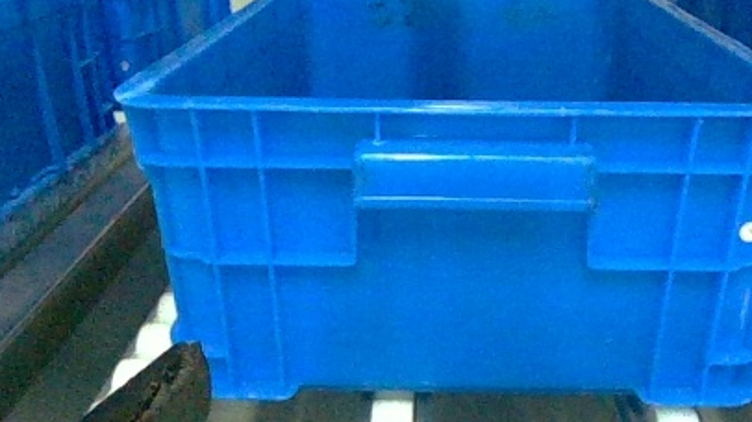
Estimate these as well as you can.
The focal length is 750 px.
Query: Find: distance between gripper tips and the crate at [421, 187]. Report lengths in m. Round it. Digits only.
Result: 0.22
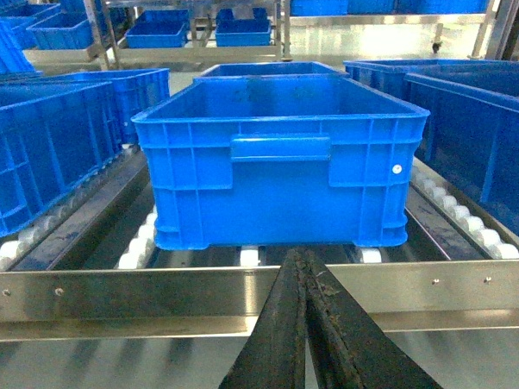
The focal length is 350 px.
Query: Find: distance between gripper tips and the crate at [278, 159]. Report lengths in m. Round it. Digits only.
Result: 0.27
